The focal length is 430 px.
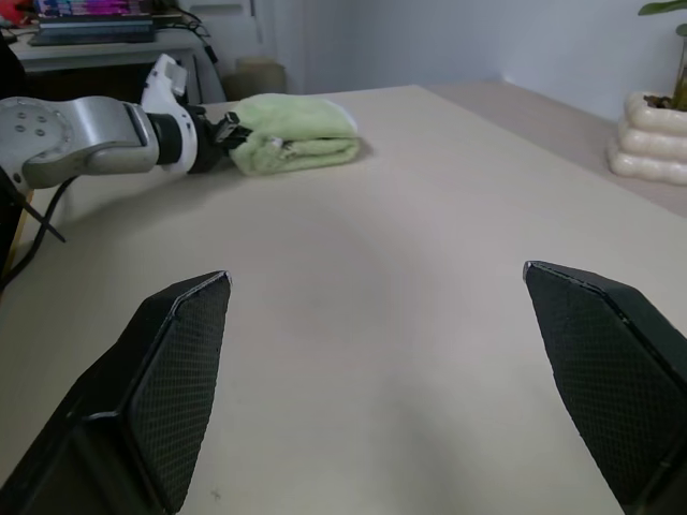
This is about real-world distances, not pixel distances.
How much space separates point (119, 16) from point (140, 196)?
1.132 metres

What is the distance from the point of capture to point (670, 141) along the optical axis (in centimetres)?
45.9

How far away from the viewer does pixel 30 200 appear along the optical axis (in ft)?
1.323

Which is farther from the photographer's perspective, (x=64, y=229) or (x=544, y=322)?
(x=64, y=229)

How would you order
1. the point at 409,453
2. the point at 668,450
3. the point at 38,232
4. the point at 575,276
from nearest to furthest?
the point at 668,450, the point at 575,276, the point at 409,453, the point at 38,232

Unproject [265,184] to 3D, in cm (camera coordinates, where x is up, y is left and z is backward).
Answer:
(7.7, 7.6, -44.5)

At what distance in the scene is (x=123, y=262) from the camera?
1.100 ft

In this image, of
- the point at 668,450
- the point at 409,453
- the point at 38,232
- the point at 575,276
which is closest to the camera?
the point at 668,450

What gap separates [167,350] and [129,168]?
0.347 meters

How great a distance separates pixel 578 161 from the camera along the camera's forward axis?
51.5 cm

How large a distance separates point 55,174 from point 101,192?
0.112 m

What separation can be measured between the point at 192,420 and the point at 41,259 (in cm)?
34.0

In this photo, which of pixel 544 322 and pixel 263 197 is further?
pixel 263 197

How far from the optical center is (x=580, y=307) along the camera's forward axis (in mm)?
79

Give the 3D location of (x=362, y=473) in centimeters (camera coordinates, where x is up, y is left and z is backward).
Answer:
(-10.1, -1.1, -19.7)

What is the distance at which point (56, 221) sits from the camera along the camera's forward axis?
0.383 meters

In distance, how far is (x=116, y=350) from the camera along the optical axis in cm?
6.4

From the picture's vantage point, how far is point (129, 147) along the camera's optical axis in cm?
35.2

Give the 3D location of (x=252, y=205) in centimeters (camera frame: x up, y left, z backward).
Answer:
(5.1, 8.2, -40.9)

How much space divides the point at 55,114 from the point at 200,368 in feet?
1.077

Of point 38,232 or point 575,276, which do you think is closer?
point 575,276

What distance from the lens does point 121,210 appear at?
40.0 centimetres

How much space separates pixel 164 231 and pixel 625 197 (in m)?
0.462
